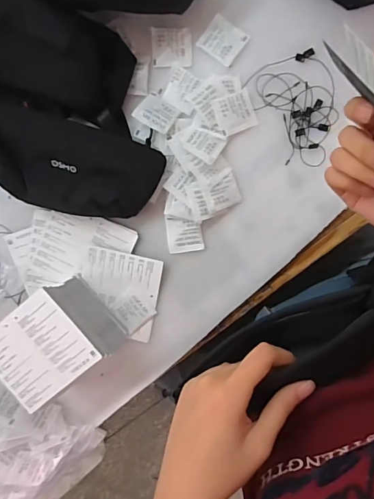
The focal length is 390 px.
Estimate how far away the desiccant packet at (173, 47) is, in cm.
42.0
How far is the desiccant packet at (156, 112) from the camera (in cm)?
41.5
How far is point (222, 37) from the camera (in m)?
0.410
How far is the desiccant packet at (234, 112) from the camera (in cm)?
42.1
